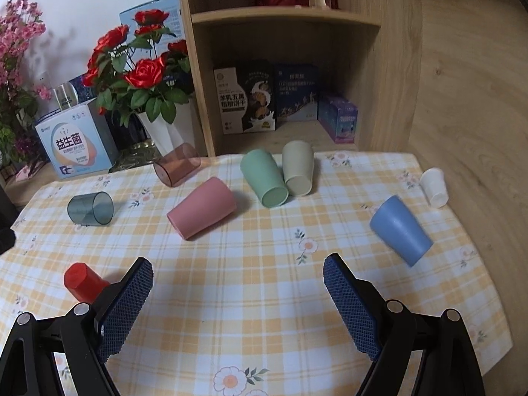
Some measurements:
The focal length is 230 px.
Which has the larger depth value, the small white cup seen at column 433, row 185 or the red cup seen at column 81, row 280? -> small white cup
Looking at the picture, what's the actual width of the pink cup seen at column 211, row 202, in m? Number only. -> 0.064
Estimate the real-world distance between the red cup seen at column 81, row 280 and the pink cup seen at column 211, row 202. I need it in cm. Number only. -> 23.8
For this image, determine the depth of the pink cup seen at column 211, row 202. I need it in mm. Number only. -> 376
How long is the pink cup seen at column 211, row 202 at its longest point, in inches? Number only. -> 4.3
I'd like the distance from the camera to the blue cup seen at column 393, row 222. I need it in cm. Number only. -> 29.3
